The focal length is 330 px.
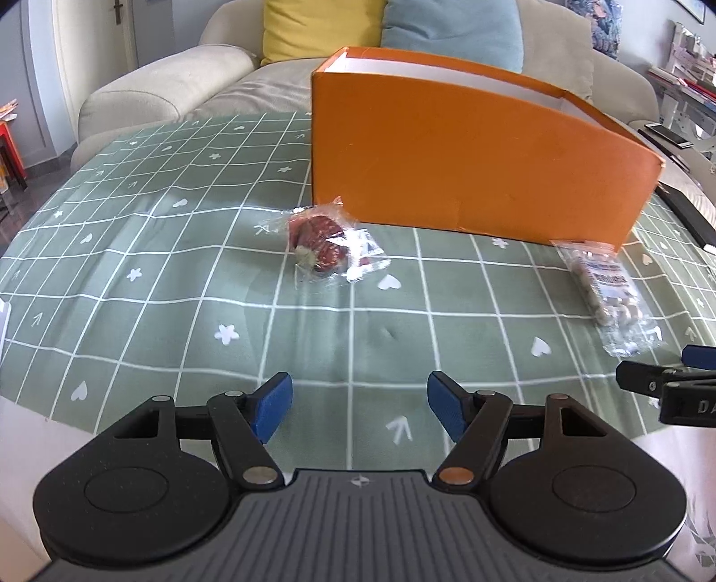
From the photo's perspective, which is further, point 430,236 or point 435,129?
point 430,236

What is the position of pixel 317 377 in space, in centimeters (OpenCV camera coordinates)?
(-2.1, 4.0, 16.6)

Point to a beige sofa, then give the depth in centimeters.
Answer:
(179,85), 53.0 centimeters

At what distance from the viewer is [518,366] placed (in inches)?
6.87

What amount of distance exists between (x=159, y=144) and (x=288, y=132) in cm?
19.5

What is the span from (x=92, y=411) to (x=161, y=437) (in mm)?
126

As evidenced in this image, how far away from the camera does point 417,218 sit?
246 mm

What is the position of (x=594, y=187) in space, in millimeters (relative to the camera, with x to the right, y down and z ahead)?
(183, -87, 202)

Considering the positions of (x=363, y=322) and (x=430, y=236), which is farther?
(x=430, y=236)

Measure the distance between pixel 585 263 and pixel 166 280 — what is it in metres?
0.312

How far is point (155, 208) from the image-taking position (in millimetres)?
262

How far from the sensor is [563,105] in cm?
31.5

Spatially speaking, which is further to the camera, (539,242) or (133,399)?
(539,242)

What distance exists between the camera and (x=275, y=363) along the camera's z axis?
17.0cm

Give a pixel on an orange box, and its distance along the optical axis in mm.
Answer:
(470, 157), 202 mm

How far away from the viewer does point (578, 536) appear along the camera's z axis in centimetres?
3.6

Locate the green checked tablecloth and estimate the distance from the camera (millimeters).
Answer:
(179, 269), 212 millimeters

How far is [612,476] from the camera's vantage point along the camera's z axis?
1.87 inches

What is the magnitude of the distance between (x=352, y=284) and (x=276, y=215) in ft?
0.313

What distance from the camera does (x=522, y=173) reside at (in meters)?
0.205
